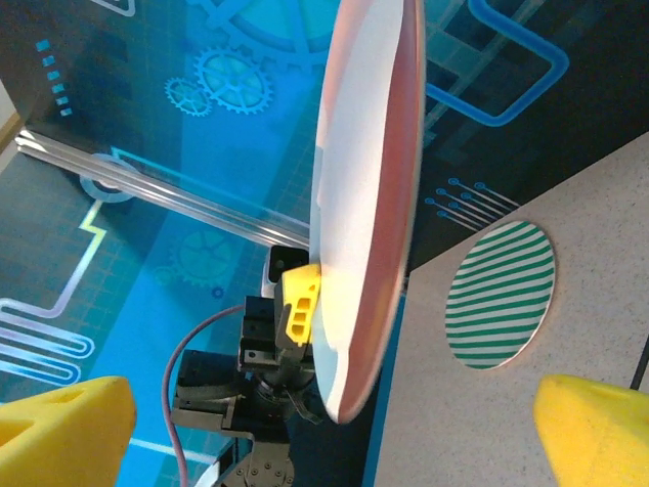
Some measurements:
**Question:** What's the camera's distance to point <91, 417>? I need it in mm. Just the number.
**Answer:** 79

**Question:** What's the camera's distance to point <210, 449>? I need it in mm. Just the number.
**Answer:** 788

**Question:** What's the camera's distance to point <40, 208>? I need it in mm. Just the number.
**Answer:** 846

